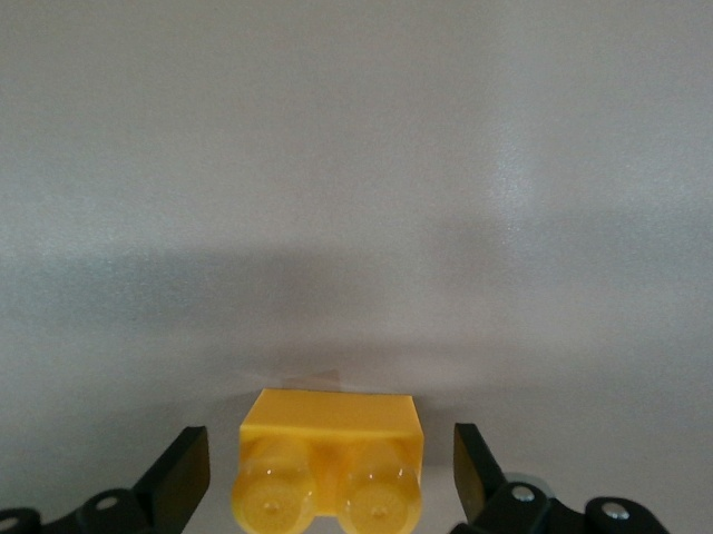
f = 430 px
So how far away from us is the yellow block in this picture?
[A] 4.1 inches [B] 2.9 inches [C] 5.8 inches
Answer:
C
